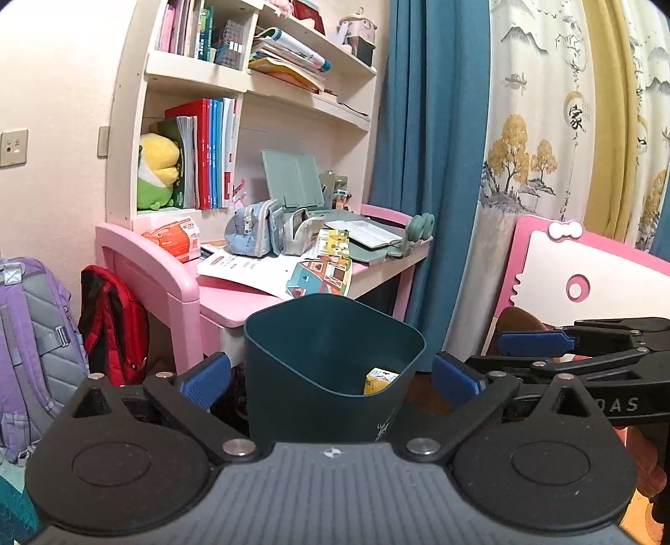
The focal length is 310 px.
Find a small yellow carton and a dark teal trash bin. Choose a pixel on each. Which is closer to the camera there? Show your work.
Small yellow carton: pixel (379, 379), depth ≈ 48.6 cm
Dark teal trash bin: pixel (330, 356), depth ≈ 58.4 cm
Compare the depths: 48.6 < 58.4
Closer: small yellow carton
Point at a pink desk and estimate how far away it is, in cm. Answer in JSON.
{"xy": [235, 297], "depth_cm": 50.7}
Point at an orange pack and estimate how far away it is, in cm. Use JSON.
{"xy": [176, 239], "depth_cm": 59.3}
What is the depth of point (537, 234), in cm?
109.4
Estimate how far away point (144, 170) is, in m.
0.610
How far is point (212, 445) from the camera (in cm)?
5.8
